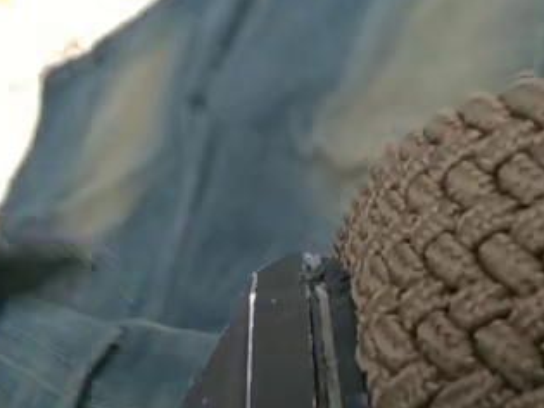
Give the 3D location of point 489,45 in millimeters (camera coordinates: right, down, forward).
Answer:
(100, -72, 312)

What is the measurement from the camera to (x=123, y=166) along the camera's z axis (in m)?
0.487

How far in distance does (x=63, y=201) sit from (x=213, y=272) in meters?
0.222

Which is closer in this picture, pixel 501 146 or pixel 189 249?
pixel 501 146

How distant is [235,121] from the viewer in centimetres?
40.9

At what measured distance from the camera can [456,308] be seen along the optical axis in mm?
60

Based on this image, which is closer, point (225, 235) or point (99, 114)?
point (225, 235)

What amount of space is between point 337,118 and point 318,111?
0.017 metres

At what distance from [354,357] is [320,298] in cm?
1.0

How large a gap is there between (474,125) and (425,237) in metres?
0.014

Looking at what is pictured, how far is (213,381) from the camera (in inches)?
2.64

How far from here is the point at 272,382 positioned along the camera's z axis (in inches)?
2.51

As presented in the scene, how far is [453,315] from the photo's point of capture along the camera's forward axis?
0.198 feet

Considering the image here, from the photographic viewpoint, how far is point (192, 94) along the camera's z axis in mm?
470

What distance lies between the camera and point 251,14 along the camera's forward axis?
1.536 ft

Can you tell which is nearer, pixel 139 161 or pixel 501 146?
pixel 501 146

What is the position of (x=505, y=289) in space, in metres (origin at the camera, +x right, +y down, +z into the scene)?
(0.021, 0.008, 0.059)

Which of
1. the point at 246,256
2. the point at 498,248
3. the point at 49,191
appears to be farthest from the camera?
the point at 49,191

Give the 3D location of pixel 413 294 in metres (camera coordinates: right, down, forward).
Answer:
(0.013, 0.009, 0.064)

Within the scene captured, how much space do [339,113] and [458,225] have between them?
11.83 inches

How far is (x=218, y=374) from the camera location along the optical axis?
0.068 metres

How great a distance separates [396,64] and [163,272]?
0.552ft

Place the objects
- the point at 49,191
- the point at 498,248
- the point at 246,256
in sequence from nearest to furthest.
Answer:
1. the point at 498,248
2. the point at 246,256
3. the point at 49,191
